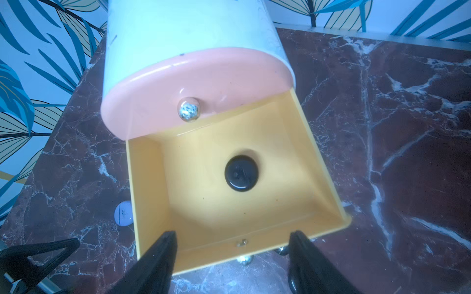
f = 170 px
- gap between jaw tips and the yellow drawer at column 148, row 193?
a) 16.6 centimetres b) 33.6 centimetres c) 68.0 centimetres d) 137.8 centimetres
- a) 16.6 centimetres
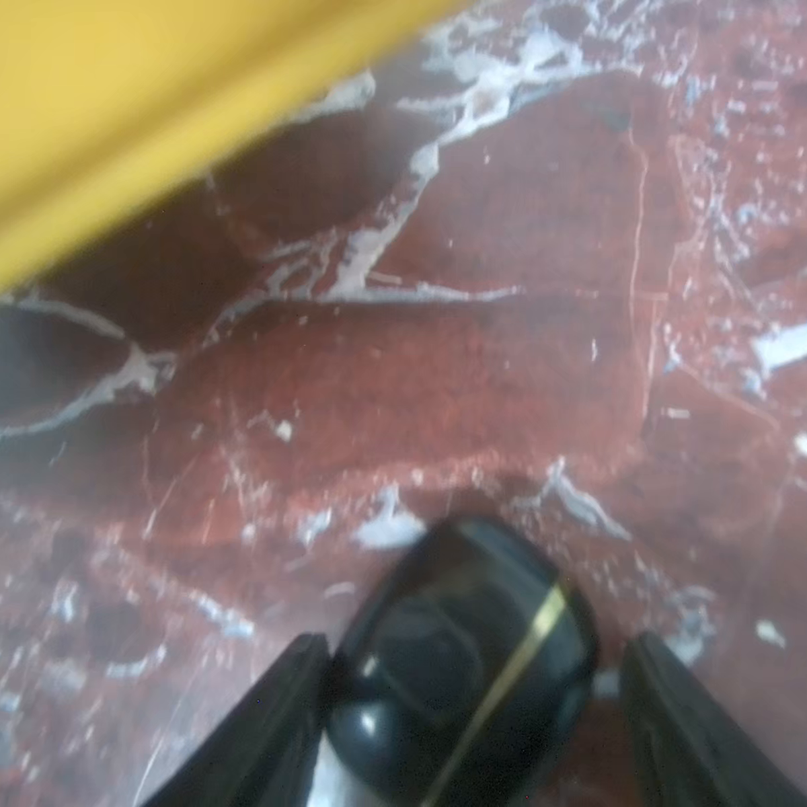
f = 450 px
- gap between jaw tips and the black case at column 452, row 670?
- 1.1 centimetres
